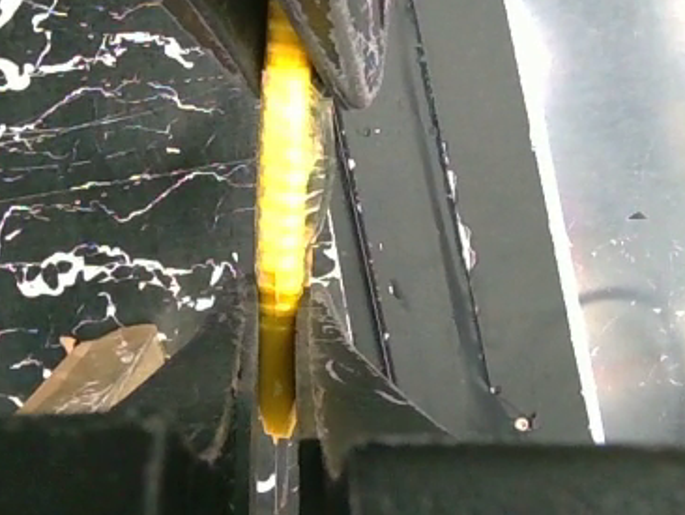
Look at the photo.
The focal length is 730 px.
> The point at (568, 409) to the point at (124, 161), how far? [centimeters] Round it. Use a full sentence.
The estimated distance from the point at (124, 161) to the point at (568, 409) is 33 centimeters.
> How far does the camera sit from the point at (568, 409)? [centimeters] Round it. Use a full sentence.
From where the picture was taken, the point at (568, 409) is about 50 centimeters away.
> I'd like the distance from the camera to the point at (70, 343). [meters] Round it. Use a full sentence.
From where the picture was taken, the point at (70, 343) is about 0.46 meters away.
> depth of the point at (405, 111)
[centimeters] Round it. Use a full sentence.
Seen from the camera, the point at (405, 111) lies at a depth of 47 centimeters.
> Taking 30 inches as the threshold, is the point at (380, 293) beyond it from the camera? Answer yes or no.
No.
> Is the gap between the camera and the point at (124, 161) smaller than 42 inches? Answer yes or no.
Yes.
